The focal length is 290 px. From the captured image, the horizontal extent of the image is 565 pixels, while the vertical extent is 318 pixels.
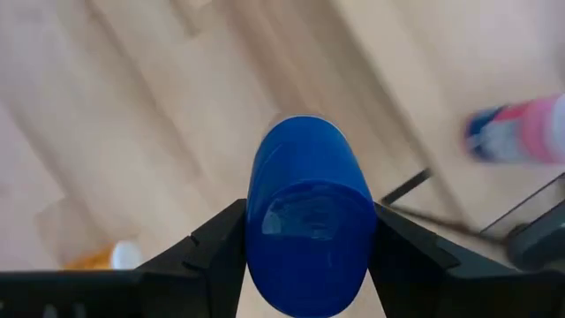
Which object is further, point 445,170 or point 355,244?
point 445,170

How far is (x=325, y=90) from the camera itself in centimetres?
34.0

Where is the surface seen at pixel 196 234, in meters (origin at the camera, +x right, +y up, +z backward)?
(-0.022, -0.019, -0.074)

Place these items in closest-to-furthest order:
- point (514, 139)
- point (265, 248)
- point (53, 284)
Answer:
point (53, 284) → point (265, 248) → point (514, 139)

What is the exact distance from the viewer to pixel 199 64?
12.82 inches

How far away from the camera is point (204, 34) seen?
1.070 ft

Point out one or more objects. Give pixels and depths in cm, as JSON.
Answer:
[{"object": "blue-capped bottle", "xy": [308, 224], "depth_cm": 8.2}]

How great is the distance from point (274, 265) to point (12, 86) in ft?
1.246

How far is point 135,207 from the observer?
0.318 m

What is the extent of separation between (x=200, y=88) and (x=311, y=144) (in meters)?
0.259

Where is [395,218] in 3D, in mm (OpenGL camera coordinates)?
(35, -18, -86)

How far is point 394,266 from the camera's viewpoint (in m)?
0.079

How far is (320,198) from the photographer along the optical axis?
3.15 inches

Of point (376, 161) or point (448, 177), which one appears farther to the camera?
point (376, 161)

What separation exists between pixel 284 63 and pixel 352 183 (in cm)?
28.1

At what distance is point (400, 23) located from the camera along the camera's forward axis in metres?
0.195

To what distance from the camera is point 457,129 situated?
0.200m
